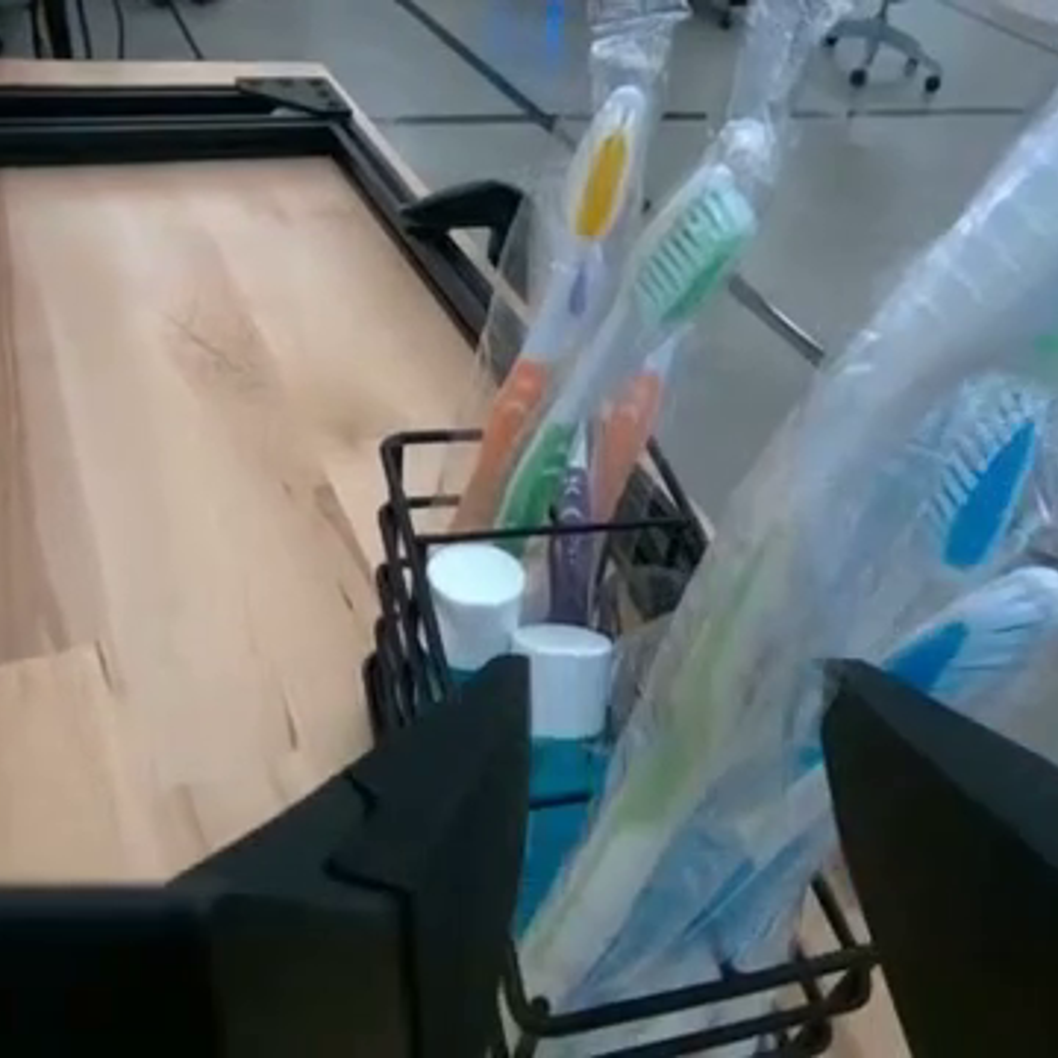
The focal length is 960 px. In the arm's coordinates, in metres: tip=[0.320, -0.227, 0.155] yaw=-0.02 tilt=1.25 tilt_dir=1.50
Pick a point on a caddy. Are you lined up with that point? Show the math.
Caddy: at (527, 445)
Where the gripper would land if lowered straight down: (591, 958)
Gap right in the image ≈ -0.017 m
Gap up in the image ≈ 0.114 m
Image right, in the arm's axes = (cos(yaw), sin(yaw)) = (cos(-0.02), sin(-0.02)) = (1.000, -0.020)
Image up, in the arm's axes = (-sin(yaw), cos(yaw)) = (0.020, 1.000)
Move = gap right × image right + gap up × image up = -0.017 × (1.000, -0.020) + 0.114 × (0.020, 1.000) = (-0.015, 0.114) m
Target = tip + move = (0.320, -0.227) + (-0.015, 0.114) = (0.305, -0.113) m
Distance to move = √((-0.015)² + 0.114²) = 0.115 m
Lined up (within 0.02 m)? 0.115 ≥ 0.02, so no
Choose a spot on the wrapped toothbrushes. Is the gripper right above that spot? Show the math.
Wrapped toothbrushes: at (780, 733)
Where the gripper would land if lowered straight down: (591, 958)
Gap right in the image ≈ 0.022 m
Gap up in the image ≈ 0.015 m
Image right, in the arm's axes = (cos(yaw), sin(yaw)) = (cos(-0.02), sin(-0.02)) = (1.000, -0.020)
Image up, in the arm's axes = (-sin(yaw), cos(yaw)) = (0.020, 1.000)
Move = gap right × image right + gap up × image up = 0.022 × (1.000, -0.020) + 0.015 × (0.020, 1.000) = (0.022, 0.015) m
Target = tip + move = (0.320, -0.227) + (0.022, 0.015) = (0.342, -0.212) m
Distance to move = √(0.022² + 0.015²) = 0.027 m
Lined up (within 0.02 m)? 0.027 ≥ 0.02, so no
